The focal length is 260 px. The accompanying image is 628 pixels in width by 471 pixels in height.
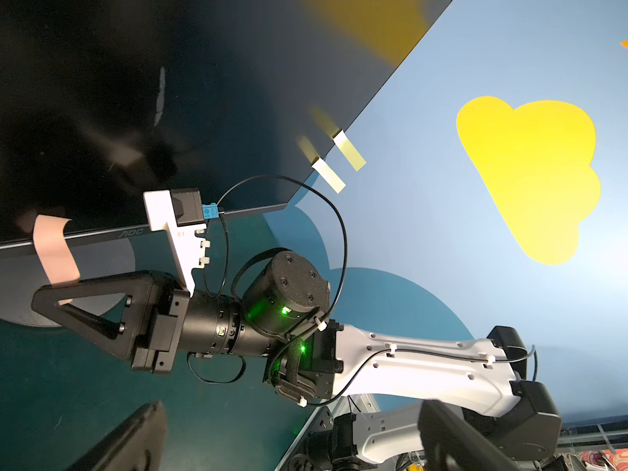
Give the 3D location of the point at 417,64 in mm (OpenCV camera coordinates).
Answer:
(223, -344, 623)

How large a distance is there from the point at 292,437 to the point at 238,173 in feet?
1.626

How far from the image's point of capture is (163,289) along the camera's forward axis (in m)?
0.203

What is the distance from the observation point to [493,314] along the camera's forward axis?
0.628m

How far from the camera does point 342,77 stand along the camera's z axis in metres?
0.302

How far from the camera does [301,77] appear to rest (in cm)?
25.1

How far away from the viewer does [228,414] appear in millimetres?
428

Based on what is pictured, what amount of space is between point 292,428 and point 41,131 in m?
0.582

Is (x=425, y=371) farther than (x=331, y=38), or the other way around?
(x=425, y=371)

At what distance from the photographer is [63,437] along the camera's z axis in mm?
265

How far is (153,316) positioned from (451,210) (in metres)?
0.632

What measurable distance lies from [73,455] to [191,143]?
35.8 cm

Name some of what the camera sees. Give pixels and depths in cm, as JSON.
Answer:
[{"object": "pink sticky note", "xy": [55, 252], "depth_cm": 18.3}]

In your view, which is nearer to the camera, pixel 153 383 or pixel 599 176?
pixel 153 383

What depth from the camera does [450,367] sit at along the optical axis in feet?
0.935

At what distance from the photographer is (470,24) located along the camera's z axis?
57.6cm

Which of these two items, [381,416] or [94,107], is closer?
[94,107]

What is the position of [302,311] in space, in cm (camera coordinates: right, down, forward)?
(-1.1, 6.3, 22.5)
